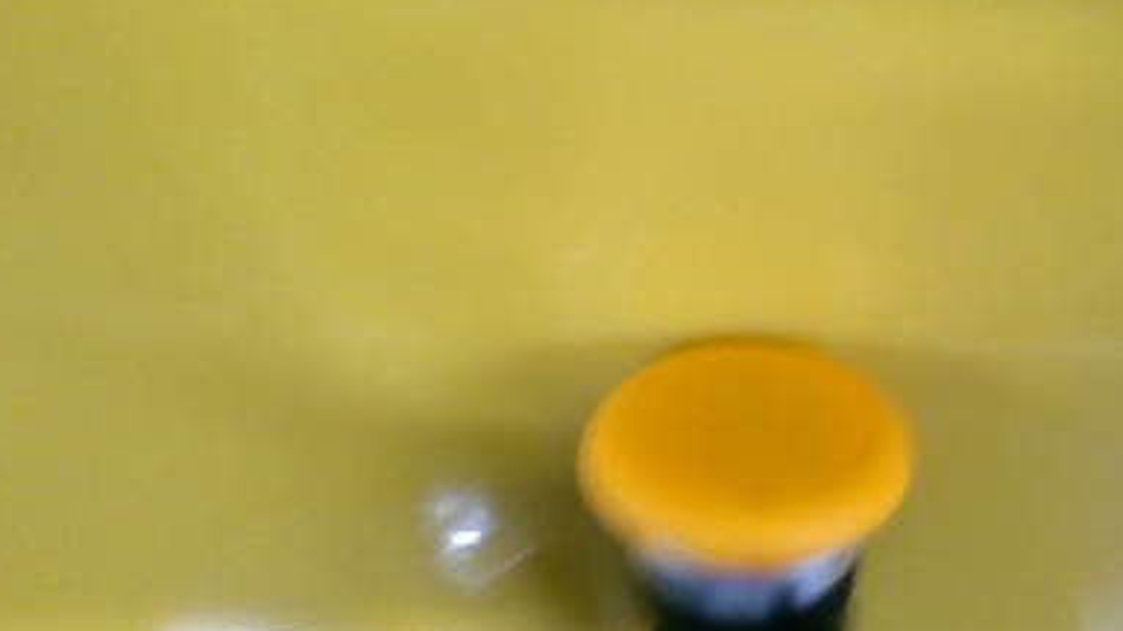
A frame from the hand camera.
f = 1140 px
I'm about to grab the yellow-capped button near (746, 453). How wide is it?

About 4.2 centimeters.

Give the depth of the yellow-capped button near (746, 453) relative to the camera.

About 13.8 centimeters.

